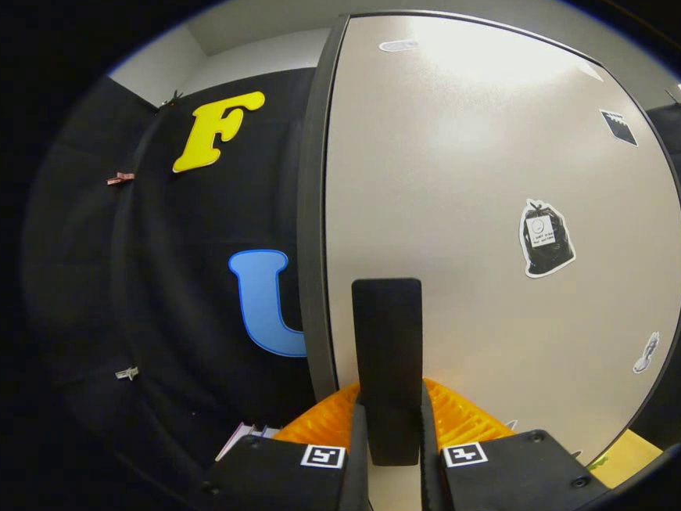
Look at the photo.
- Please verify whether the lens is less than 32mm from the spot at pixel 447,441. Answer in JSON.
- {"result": false}
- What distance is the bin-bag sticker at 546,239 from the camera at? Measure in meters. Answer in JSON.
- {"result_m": 0.119}
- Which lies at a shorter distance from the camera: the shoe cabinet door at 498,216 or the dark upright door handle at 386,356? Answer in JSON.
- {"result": "dark upright door handle"}
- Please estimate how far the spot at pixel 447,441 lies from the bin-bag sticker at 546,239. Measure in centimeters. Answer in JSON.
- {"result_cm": 13.9}
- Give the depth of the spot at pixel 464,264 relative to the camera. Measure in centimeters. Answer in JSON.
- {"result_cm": 13.0}
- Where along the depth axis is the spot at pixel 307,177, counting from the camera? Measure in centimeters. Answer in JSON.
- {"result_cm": 14.7}
